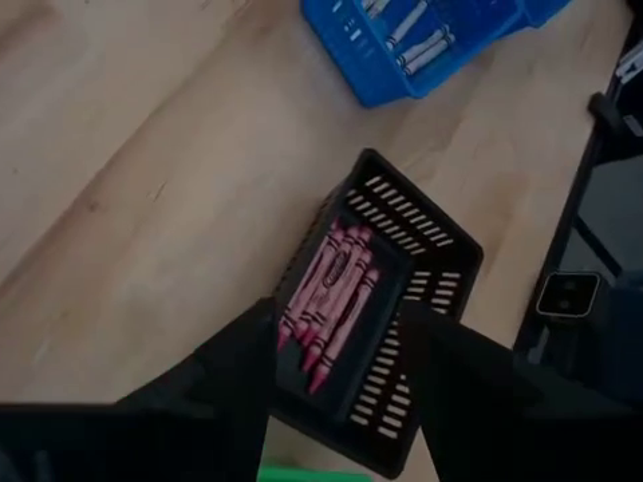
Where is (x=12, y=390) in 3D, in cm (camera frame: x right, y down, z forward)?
(-14.9, 7.2, 20.0)

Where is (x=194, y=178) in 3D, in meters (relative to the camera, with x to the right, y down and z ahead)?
(-0.076, -0.037, 0.257)

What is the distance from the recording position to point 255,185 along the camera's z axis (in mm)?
276

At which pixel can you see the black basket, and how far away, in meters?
(407, 268), 0.322 meters

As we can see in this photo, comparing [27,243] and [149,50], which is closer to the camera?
[27,243]

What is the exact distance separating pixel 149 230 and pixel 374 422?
177 millimetres

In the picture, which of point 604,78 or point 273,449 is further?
point 604,78

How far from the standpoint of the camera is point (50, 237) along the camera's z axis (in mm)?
216

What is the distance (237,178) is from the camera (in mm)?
271

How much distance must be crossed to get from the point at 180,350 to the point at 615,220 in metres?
2.367

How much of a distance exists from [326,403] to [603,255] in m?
2.153

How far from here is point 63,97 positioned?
0.741ft

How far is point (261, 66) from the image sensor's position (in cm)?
28.8

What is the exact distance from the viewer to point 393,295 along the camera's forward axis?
0.315 metres

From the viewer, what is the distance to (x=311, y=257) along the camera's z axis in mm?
236

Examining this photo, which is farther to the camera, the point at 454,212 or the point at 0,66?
the point at 454,212

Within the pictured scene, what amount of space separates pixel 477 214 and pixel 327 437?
23.6 centimetres

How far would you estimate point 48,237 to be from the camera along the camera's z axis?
215mm
